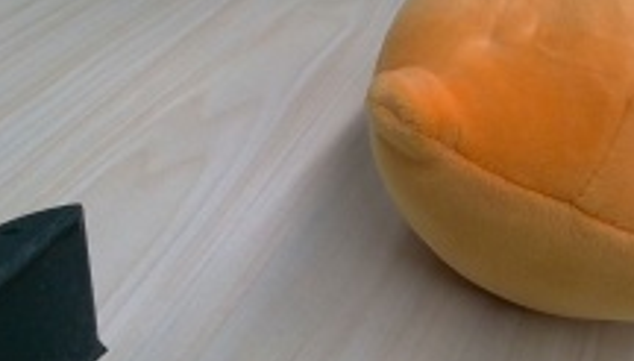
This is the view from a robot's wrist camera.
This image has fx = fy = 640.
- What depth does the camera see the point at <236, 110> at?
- 270 millimeters
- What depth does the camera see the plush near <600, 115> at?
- 145 millimeters
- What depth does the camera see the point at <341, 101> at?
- 278 millimeters
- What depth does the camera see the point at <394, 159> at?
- 169 millimeters
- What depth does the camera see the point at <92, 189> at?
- 237 millimeters
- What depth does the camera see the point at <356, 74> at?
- 290 millimeters
